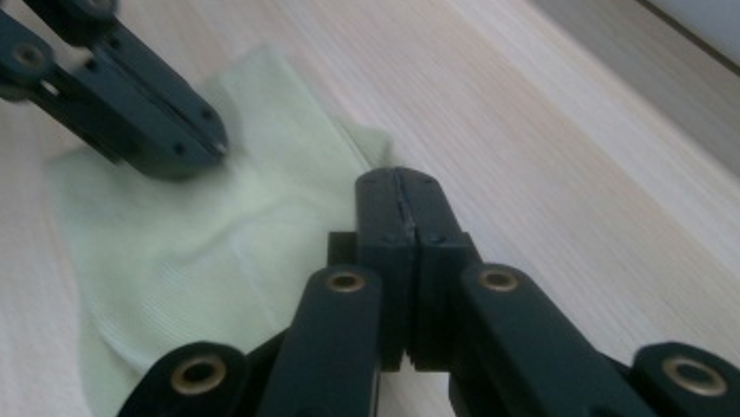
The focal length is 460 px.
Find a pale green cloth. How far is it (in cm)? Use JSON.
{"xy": [198, 252], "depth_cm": 13.3}
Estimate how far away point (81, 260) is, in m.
0.13
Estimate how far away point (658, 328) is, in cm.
11.6
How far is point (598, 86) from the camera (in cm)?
15.3
